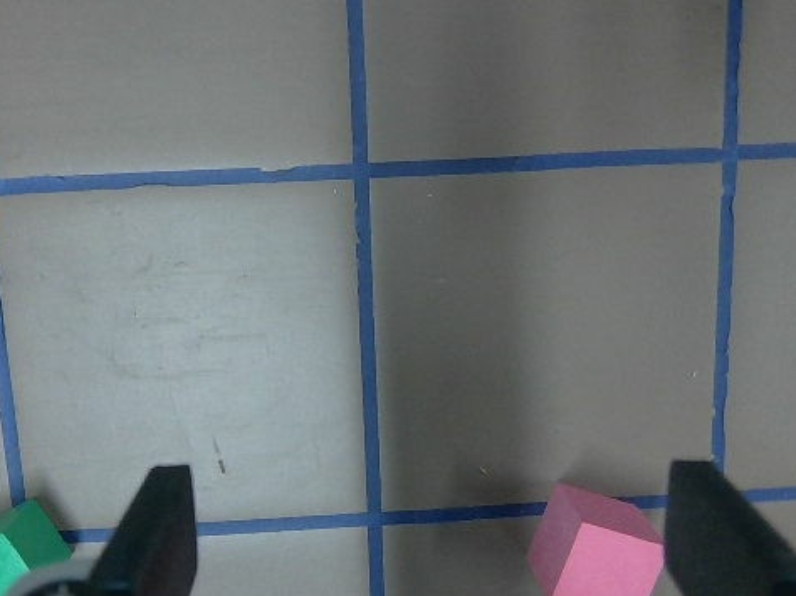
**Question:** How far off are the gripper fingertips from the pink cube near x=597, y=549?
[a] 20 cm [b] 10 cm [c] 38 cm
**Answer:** [c]

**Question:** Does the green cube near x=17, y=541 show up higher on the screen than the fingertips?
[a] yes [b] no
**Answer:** [b]

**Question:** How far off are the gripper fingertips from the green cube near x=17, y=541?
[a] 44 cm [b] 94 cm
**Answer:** [a]

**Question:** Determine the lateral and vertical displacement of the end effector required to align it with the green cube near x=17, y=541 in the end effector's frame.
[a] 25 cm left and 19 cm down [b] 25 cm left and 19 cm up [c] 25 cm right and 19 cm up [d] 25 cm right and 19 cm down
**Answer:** [a]

